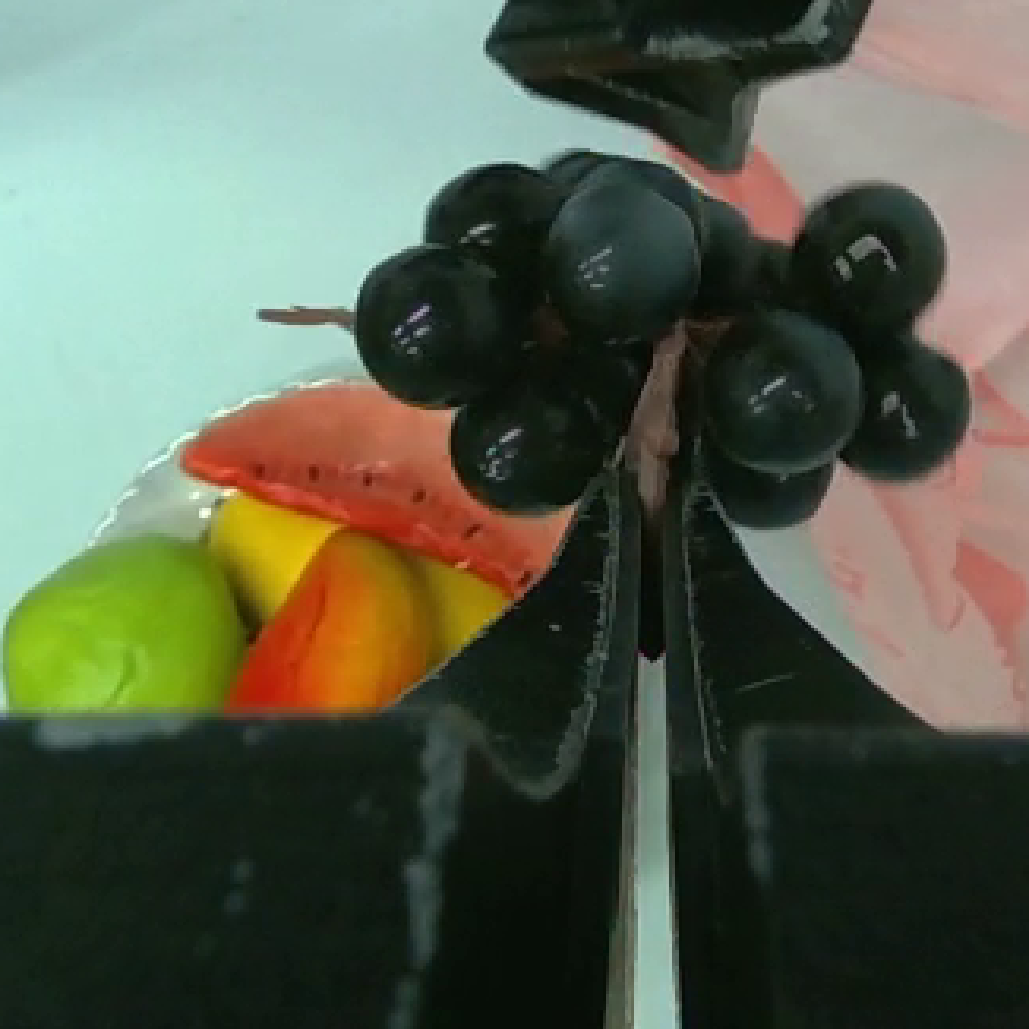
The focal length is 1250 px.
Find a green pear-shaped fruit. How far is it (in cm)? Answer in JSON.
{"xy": [137, 629], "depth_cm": 37.7}
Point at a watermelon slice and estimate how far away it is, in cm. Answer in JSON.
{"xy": [348, 456], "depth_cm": 42.4}
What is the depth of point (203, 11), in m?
0.56
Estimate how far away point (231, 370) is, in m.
0.51
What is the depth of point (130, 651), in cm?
37.5
